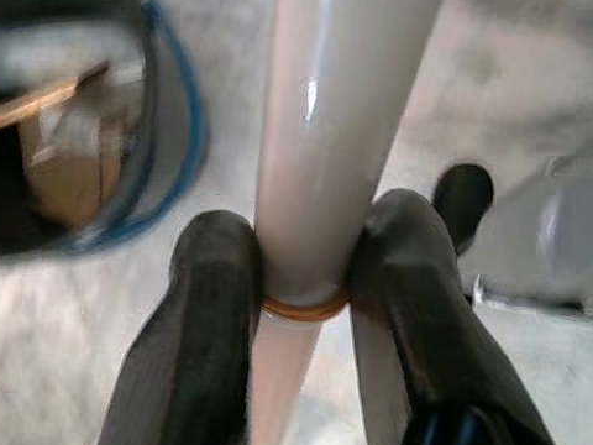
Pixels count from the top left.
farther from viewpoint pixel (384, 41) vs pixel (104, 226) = pixel (104, 226)
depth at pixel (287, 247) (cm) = 9.0
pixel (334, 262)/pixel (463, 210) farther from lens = pixel (463, 210)
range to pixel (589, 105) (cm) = 60.3
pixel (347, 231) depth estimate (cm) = 8.9
